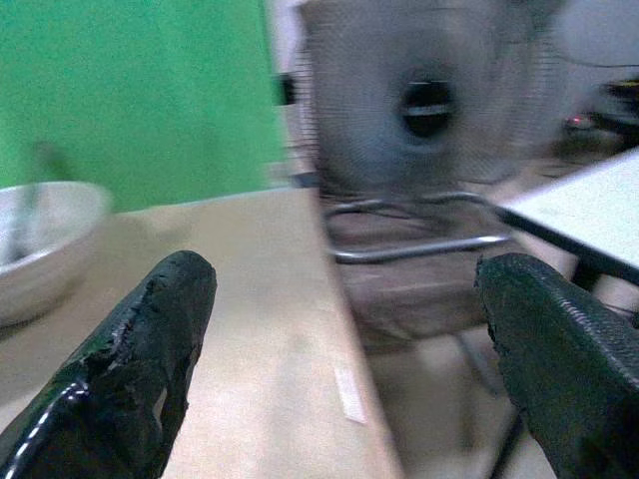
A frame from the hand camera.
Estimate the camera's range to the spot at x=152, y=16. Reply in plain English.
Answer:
Maybe 14 in.
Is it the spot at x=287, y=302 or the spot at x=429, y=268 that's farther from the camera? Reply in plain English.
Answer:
The spot at x=429, y=268 lies farther out.
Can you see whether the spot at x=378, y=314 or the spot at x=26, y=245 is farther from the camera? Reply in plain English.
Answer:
It's the spot at x=378, y=314.
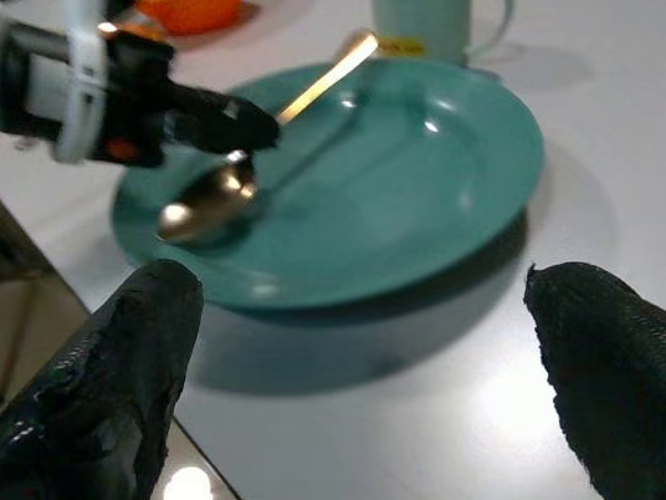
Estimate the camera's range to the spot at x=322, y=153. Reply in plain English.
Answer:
Maybe 12 in.
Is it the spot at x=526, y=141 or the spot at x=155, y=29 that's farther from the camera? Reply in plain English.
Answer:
The spot at x=155, y=29 lies farther out.
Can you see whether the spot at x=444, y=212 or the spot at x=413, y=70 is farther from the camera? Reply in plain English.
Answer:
It's the spot at x=413, y=70.
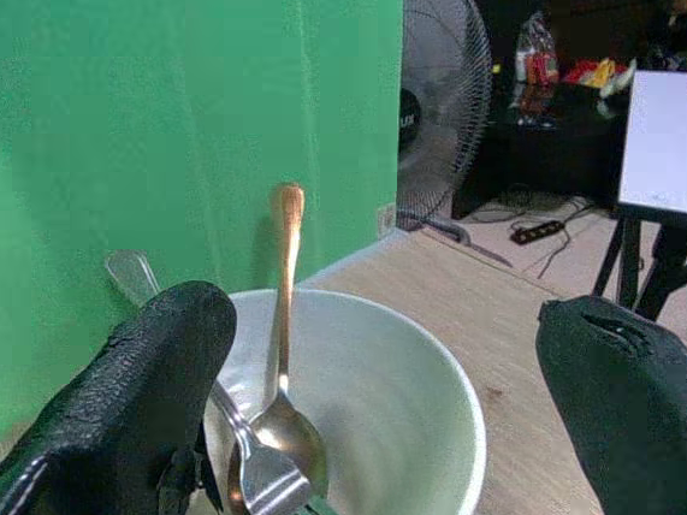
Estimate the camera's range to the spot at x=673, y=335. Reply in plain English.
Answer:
Maybe 3 in.
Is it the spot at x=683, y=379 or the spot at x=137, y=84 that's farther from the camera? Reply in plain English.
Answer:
The spot at x=137, y=84 lies farther out.
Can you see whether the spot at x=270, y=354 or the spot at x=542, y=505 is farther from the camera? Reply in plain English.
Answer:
It's the spot at x=270, y=354.
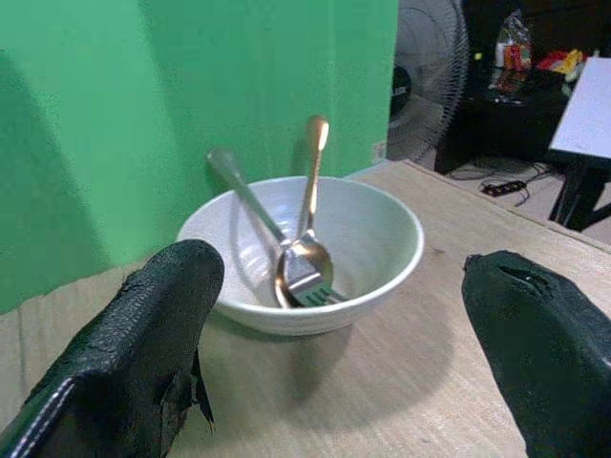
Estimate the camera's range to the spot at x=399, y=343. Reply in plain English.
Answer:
Maybe 10 in.
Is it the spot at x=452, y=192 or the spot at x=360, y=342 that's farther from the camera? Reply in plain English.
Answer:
The spot at x=452, y=192 lies farther out.
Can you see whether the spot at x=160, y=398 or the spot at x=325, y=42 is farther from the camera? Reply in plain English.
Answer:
It's the spot at x=325, y=42.
